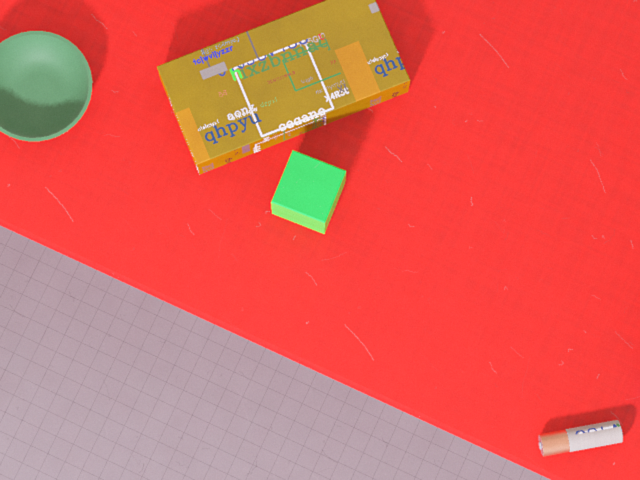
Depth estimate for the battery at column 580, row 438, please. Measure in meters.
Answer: about 1.46 metres
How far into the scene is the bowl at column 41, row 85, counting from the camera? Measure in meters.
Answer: about 1.53 metres
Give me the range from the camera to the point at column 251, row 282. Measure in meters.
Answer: about 1.51 metres
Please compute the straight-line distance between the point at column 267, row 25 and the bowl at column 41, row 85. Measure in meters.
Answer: about 0.20 metres
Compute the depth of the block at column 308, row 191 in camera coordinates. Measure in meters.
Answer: about 1.47 metres
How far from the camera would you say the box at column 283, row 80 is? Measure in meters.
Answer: about 1.50 metres
